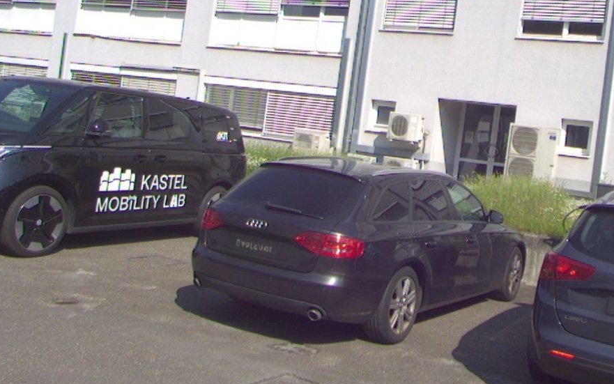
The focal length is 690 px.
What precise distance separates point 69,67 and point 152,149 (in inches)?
580

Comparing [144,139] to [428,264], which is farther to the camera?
[144,139]

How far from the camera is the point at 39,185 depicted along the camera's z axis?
7.97 meters

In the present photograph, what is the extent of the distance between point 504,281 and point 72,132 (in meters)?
5.92

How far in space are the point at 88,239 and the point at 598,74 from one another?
10.4 m

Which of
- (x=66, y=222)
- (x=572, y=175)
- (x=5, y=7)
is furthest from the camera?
(x=5, y=7)

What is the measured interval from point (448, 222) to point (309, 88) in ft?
38.3

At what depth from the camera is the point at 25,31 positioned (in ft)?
77.5

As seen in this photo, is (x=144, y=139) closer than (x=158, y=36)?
Yes

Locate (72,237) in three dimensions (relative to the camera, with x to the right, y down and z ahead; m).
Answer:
(-2.84, 0.53, 9.11)

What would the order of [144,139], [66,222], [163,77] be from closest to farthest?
[66,222] < [144,139] < [163,77]

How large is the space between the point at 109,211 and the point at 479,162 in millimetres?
10698

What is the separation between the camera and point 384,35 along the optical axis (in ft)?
54.1

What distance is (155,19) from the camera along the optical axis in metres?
20.6

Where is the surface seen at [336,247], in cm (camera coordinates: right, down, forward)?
(23, 39, 514)

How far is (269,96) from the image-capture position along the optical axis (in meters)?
18.4

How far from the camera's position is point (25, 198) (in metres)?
7.45

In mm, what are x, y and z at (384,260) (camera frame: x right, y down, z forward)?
(619, 513, 5392)

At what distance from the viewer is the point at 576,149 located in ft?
46.4

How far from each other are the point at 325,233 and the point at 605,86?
10739 mm

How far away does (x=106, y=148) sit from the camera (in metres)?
8.36

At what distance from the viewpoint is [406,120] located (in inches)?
620

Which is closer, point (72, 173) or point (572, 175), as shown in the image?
point (72, 173)
